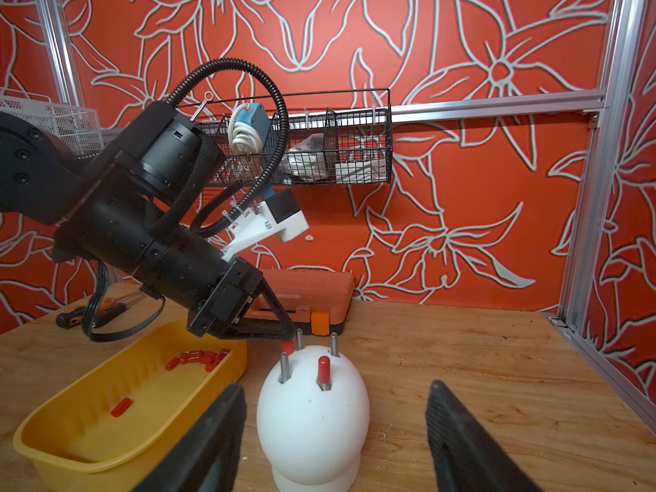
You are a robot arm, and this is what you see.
### How much must you move, and which ways, to put your fingers on the yellow plastic tray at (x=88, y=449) in inches?
Left 11.7 in, down 10.6 in, forward 4.9 in

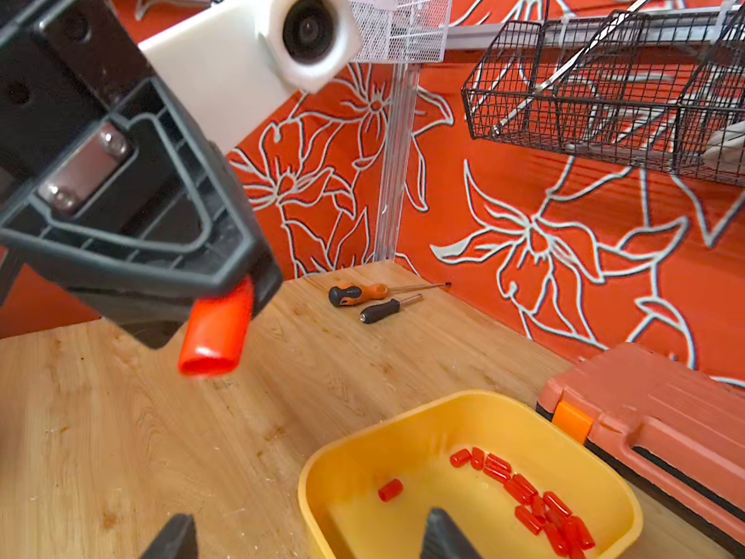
### How much must you move, and which ways, to put your fingers on the yellow tray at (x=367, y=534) in inches?
Right 1.8 in, down 9.5 in, forward 6.8 in

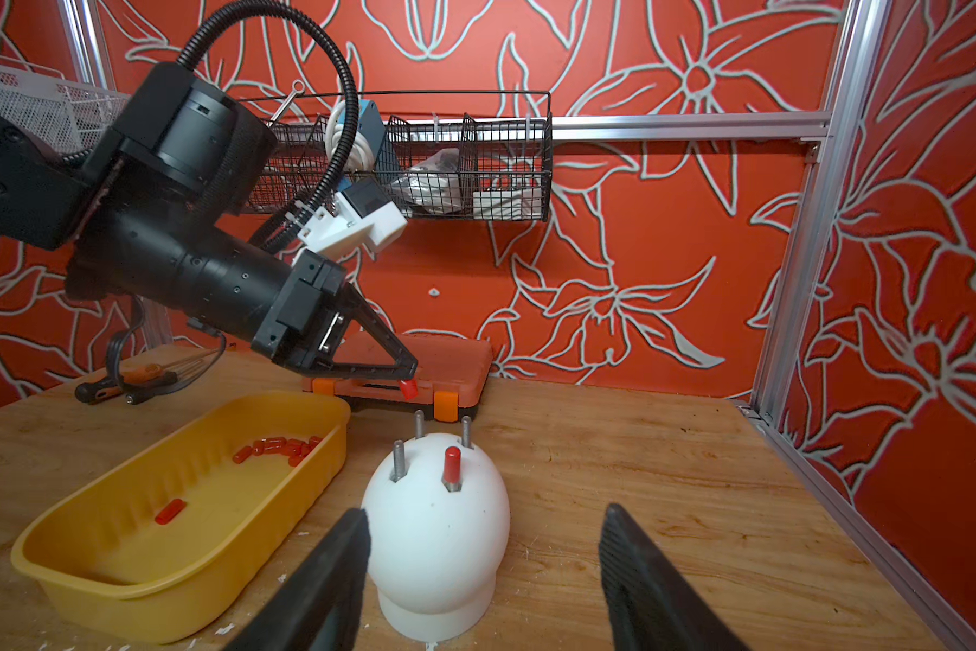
### How much must you move, and which ways, to put your fingers on the yellow plastic tray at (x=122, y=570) in inches?
Left 12.4 in, down 9.3 in, forward 4.9 in

